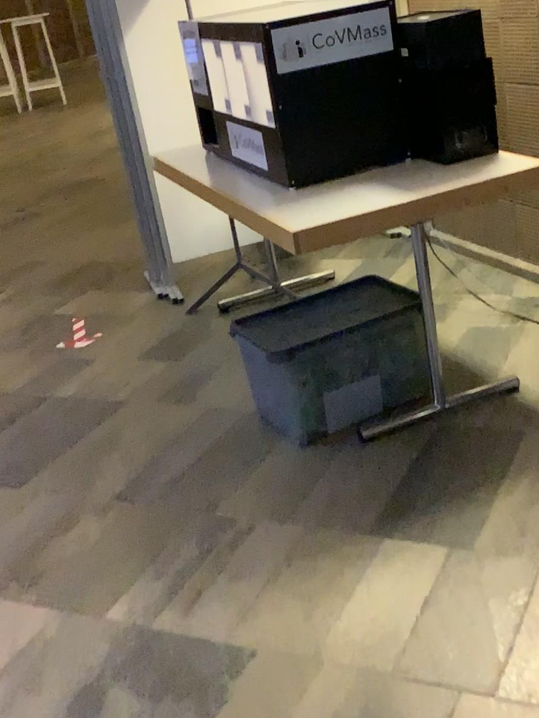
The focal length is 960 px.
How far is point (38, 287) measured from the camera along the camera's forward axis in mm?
5045

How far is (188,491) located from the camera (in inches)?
113

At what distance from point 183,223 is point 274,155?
1.68 m

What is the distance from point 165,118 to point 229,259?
0.74m

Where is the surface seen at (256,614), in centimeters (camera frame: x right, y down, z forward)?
(-3, 60, 231)

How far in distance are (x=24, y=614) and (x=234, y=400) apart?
1157mm

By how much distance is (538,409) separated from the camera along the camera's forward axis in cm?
297

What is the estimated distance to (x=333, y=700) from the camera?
2006mm

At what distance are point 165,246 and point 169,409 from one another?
4.65 feet

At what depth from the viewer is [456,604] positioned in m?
2.20

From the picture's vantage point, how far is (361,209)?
2676 mm

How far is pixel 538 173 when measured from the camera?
9.33ft

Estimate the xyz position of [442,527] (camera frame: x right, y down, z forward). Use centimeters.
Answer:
(44, 43, 248)

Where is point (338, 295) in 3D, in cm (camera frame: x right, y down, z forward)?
(23, -21, 324)

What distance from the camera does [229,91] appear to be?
3369 millimetres

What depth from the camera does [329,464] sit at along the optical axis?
2.88m
